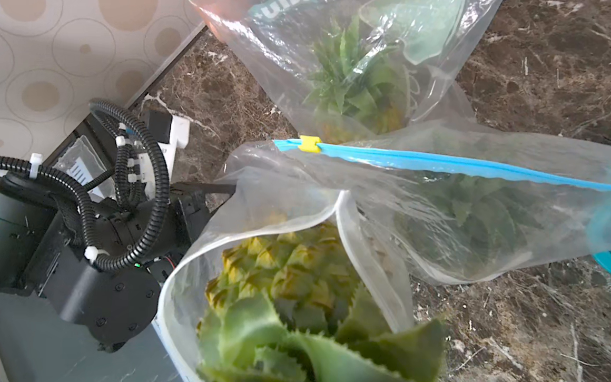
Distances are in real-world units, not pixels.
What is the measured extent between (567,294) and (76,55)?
0.81m

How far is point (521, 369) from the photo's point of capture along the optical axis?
1.387 feet

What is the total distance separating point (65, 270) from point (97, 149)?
47.3cm

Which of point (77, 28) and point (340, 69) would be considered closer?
point (340, 69)

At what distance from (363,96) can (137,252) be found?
247mm

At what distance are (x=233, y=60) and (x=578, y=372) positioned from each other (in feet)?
2.12

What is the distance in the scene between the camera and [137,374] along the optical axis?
1.764 ft

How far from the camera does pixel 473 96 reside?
513mm

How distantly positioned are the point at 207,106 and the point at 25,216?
0.40m

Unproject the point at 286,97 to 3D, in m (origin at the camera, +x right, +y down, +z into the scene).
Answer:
(-0.020, -0.092, 0.369)

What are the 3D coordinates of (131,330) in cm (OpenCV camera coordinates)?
(-14.0, 10.4, 28.1)

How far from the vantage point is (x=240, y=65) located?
0.63 meters

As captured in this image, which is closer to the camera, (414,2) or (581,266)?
(414,2)

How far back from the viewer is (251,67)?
0.34m

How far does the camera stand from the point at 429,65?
1.094 feet

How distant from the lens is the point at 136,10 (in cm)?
63.2

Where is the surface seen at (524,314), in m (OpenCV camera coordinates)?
(0.261, 0.137, 0.434)

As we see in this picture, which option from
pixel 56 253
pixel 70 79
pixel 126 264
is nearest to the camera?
pixel 126 264

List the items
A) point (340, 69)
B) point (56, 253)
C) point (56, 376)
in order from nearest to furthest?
point (56, 253), point (340, 69), point (56, 376)

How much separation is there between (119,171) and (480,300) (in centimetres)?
43.0

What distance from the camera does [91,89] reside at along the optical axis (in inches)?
26.30

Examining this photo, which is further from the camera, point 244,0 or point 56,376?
point 56,376

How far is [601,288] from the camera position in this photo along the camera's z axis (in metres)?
0.42
